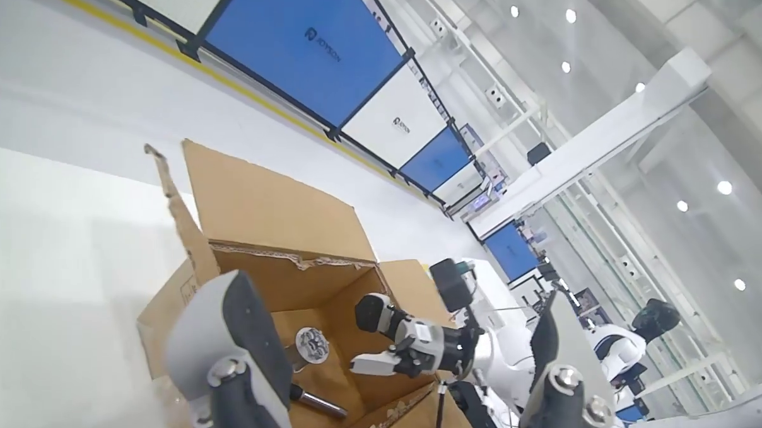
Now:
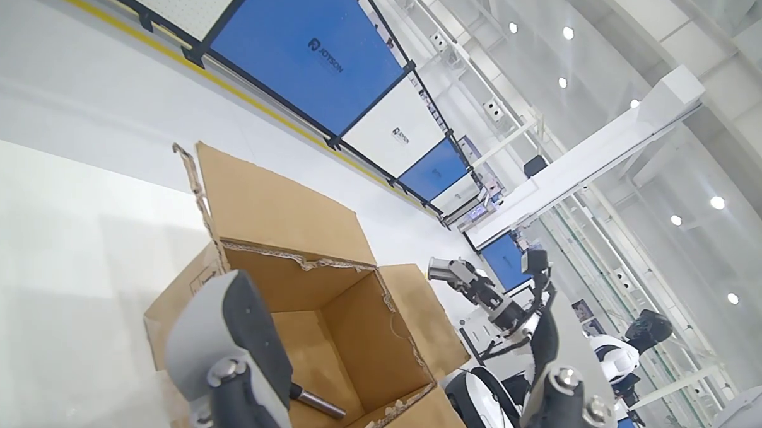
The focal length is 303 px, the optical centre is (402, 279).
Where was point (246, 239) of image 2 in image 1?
[238, 240]
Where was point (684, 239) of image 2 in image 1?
[690, 225]
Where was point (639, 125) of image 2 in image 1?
[644, 110]
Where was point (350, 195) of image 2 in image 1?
[351, 188]
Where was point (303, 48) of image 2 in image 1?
[300, 38]
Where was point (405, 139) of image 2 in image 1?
[406, 129]
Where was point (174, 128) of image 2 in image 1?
[168, 126]
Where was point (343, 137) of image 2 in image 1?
[343, 128]
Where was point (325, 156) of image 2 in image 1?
[326, 148]
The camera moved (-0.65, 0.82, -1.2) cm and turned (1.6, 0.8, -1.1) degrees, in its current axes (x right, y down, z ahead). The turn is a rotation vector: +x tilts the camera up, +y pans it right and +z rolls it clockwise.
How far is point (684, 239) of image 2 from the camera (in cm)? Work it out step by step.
Match in image 1: (690, 225)
Lens distortion: too large to triangulate
Depth ≈ 612.3 cm
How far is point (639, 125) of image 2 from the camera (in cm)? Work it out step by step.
Match in image 1: (644, 110)
Lens distortion: too large to triangulate
Depth ≈ 530.4 cm
